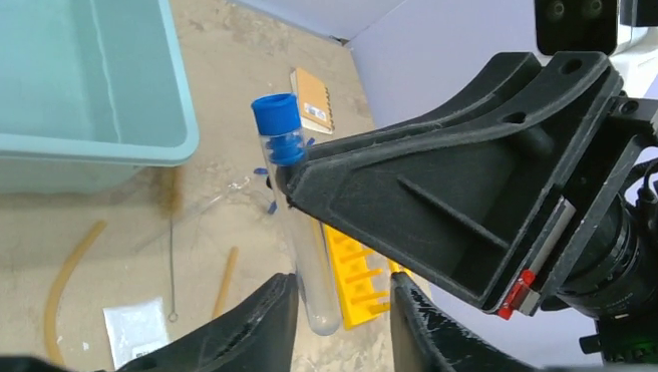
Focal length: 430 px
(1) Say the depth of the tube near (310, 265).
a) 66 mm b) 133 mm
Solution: b) 133 mm
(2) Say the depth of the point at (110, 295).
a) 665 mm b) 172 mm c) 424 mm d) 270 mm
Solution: c) 424 mm
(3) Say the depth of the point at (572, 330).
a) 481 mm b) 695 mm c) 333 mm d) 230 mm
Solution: b) 695 mm
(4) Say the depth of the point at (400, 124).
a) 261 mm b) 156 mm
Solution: b) 156 mm
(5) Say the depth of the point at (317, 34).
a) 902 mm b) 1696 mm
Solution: a) 902 mm
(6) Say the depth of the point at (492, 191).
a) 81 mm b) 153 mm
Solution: b) 153 mm
